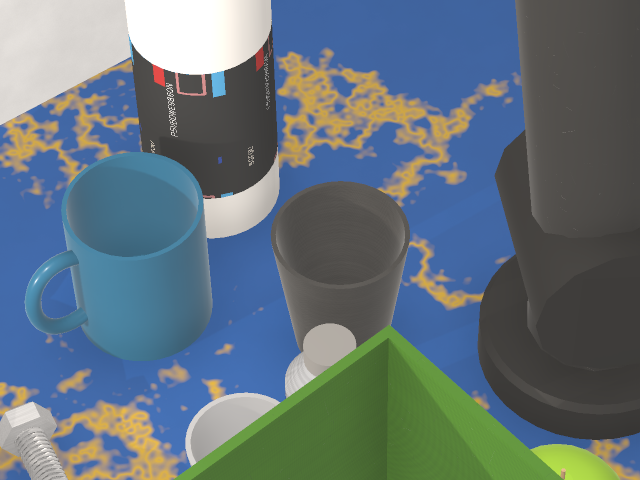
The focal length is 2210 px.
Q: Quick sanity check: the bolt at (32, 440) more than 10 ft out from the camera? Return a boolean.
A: False
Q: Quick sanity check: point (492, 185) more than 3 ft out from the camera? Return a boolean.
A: True
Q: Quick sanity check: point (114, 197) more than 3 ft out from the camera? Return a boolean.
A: True
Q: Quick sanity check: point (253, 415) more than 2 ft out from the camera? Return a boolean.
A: True
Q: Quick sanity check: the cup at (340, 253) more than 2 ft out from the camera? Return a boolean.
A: True
